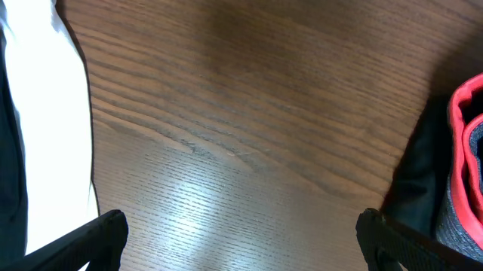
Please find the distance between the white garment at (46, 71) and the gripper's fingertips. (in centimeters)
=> 22.2 centimeters.
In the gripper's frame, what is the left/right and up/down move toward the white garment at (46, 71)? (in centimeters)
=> Left by 16.9 centimeters, then up by 3.1 centimeters.
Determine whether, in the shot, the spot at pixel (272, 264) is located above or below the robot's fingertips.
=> Below.
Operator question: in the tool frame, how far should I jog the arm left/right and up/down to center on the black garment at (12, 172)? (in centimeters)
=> Left by 20.4 centimeters, then down by 5.2 centimeters.
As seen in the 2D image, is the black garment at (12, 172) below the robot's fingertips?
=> No.
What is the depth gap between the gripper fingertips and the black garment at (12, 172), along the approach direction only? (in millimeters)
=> 107 millimeters.
